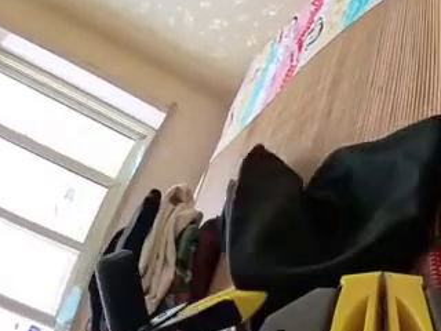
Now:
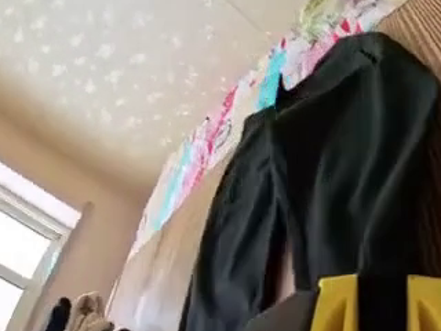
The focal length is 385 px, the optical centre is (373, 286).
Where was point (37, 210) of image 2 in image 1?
[121, 112]
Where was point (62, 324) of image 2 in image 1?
[153, 214]
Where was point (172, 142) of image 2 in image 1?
[258, 43]
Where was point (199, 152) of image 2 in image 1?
[287, 50]
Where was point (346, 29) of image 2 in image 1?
out of view
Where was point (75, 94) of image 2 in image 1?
out of view
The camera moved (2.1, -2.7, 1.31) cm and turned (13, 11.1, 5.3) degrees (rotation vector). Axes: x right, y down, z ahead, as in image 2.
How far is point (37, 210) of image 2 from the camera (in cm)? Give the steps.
Match in image 1: (121, 112)
Lens distortion: too large to triangulate
Estimated depth ≈ 156.8 cm
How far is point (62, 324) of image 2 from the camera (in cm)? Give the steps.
Match in image 1: (153, 214)
Lens distortion: too large to triangulate
Estimated depth ≈ 65.7 cm
